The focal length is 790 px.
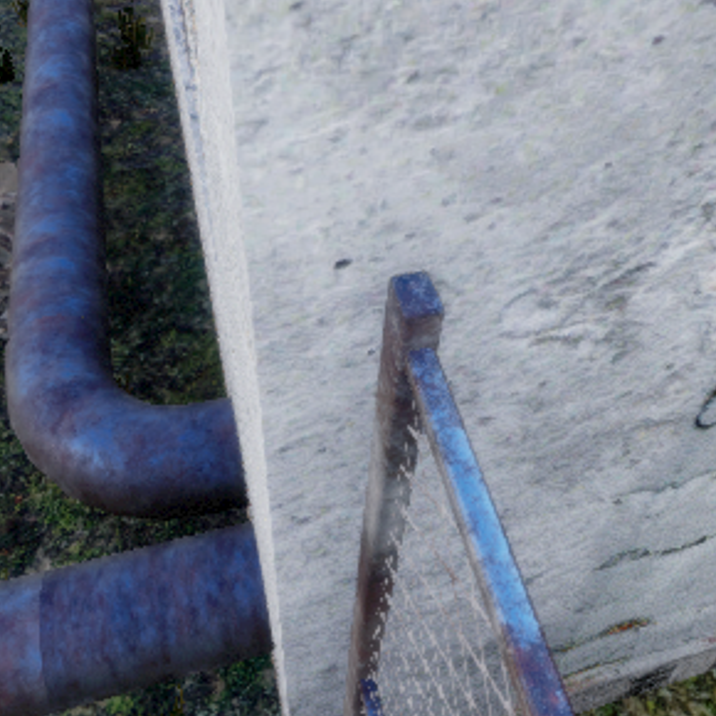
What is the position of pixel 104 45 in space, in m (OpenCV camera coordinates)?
(-2.88, -3.56, 8.54)

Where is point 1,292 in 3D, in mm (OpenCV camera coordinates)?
(-2836, -559, 6362)

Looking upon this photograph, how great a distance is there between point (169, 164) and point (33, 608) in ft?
15.4

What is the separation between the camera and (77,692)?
3722 millimetres

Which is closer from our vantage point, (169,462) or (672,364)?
(672,364)

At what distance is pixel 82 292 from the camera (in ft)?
15.8

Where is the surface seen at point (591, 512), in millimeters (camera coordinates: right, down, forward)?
(701, 439, 2474)

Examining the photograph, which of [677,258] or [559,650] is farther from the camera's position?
[559,650]

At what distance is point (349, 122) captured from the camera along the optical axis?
1.06 meters

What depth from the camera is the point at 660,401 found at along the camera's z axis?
202 cm

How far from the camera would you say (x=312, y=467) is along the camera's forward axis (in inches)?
71.1

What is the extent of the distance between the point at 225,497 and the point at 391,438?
3.02 metres

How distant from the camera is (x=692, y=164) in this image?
132 cm

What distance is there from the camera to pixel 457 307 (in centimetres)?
148

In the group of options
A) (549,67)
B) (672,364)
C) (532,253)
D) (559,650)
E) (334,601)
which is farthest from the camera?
(559,650)

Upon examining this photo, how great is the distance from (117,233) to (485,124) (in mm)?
6170

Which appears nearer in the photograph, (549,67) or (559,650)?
(549,67)

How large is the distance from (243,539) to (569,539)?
5.93 ft

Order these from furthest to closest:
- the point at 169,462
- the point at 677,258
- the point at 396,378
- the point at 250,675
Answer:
the point at 250,675 → the point at 169,462 → the point at 677,258 → the point at 396,378

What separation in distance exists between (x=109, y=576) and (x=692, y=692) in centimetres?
330

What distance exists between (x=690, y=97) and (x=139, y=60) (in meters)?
8.14

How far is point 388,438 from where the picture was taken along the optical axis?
4.62ft

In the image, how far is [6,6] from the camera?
898 centimetres
